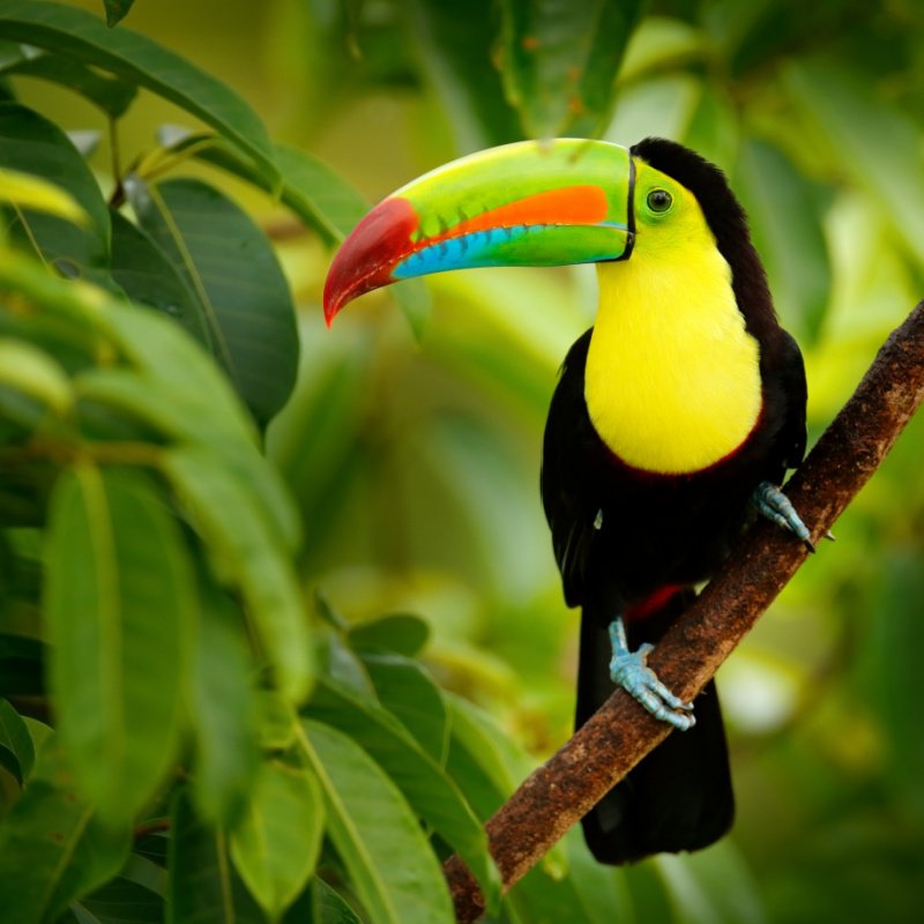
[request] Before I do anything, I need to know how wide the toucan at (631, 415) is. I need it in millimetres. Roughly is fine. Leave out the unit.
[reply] 222
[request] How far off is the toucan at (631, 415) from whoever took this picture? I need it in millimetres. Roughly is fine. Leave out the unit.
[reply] 980
